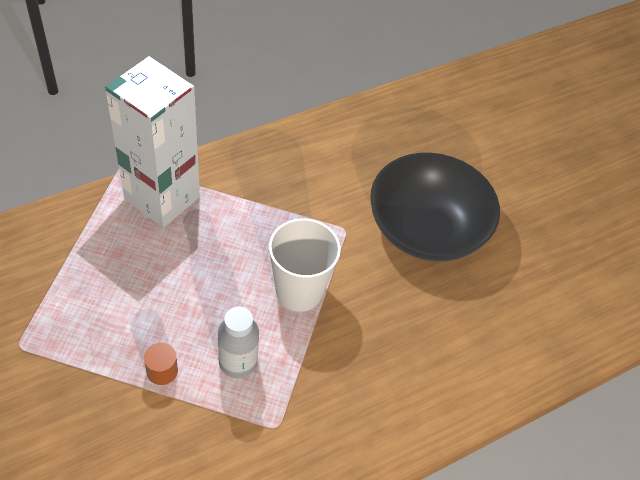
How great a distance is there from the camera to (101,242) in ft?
3.44

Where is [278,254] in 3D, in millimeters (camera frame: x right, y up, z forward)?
(-49, -17, 994)

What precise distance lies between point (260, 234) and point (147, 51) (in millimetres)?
1523

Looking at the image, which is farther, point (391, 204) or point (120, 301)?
point (391, 204)

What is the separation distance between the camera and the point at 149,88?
3.050ft

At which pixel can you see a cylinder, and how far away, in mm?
(161,363), 924 mm

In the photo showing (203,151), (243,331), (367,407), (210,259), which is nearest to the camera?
(243,331)

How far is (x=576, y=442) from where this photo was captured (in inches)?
72.91

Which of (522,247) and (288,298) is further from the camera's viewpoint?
(522,247)

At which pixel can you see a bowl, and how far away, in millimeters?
(434,206), 1124 millimeters

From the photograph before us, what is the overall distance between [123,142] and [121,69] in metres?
1.49

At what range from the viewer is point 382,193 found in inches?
43.23

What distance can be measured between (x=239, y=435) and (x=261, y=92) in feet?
5.22

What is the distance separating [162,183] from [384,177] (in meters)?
0.29

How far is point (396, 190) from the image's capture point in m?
1.12

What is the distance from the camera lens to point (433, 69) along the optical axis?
1.28 m

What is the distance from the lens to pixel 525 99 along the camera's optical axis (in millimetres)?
1262

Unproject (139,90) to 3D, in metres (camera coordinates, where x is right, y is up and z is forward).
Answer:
(-0.198, 0.164, 0.927)

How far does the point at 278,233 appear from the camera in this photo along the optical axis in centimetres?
96.9
